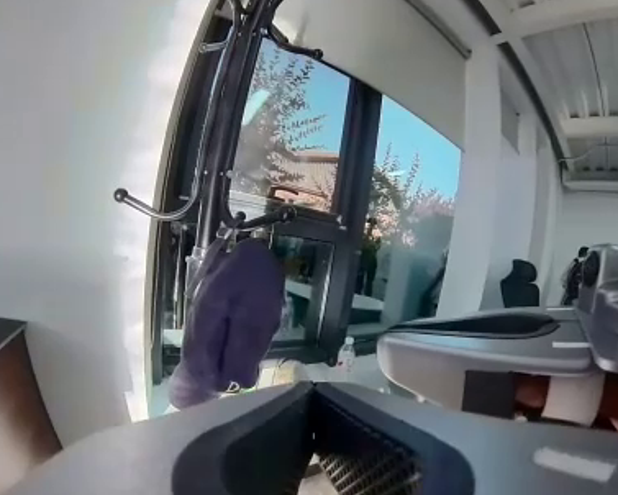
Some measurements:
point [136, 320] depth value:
495 millimeters
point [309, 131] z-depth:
983 millimeters
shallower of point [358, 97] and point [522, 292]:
Point [358, 97]
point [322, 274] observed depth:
1161 millimeters
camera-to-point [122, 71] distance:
419 millimeters
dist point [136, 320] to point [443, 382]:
626 millimeters
